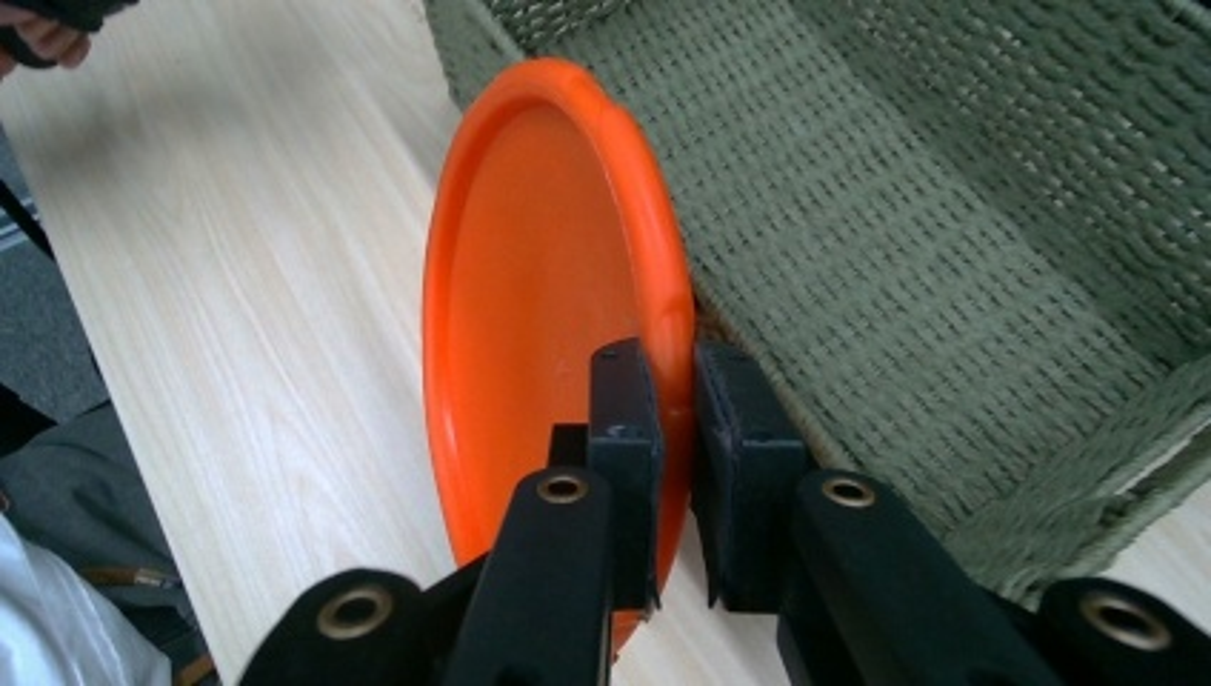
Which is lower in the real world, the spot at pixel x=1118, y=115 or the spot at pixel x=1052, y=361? the spot at pixel x=1052, y=361
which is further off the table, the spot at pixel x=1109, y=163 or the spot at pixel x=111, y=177 the spot at pixel x=1109, y=163
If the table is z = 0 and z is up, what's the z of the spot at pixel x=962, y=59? 1.4 inches
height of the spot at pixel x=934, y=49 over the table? 1.1 inches
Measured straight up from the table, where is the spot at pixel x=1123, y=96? 2.9 inches
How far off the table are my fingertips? 8.3 inches
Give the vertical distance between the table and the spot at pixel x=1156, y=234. 1.3 inches
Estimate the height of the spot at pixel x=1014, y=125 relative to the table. 1.0 inches
